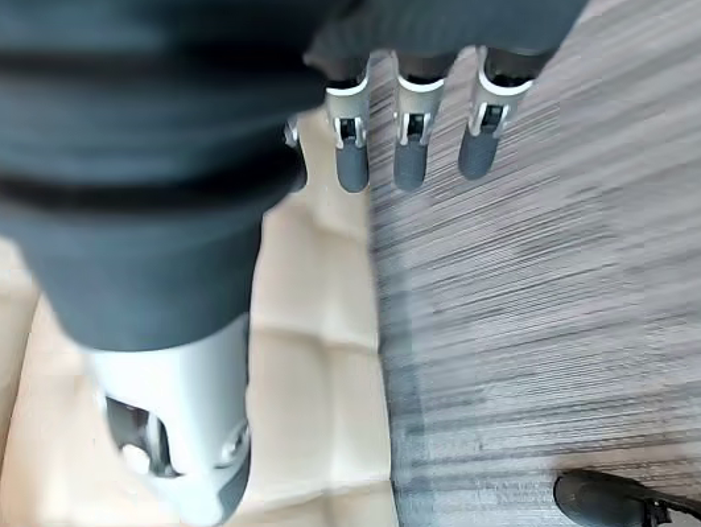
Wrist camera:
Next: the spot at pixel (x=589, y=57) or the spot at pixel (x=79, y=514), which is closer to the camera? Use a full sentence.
From the camera's viewpoint, the closer of the spot at pixel (x=589, y=57) and the spot at pixel (x=79, y=514) is the spot at pixel (x=79, y=514).
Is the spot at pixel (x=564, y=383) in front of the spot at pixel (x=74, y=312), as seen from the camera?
No.
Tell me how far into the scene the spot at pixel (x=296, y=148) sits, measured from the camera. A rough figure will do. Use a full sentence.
The spot at pixel (x=296, y=148) is at a depth of 3in.
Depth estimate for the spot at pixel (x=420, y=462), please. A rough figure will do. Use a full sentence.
The spot at pixel (x=420, y=462) sits 28in from the camera.
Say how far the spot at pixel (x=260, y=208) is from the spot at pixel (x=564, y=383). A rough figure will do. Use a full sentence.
The straight-line distance between the spot at pixel (x=260, y=208) and the spot at pixel (x=564, y=383) is 27in.
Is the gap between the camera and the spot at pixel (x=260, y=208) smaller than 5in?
Yes.
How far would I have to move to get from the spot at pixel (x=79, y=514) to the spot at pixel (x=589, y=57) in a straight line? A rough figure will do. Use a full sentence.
The spot at pixel (x=79, y=514) and the spot at pixel (x=589, y=57) sit about 39in from each other.
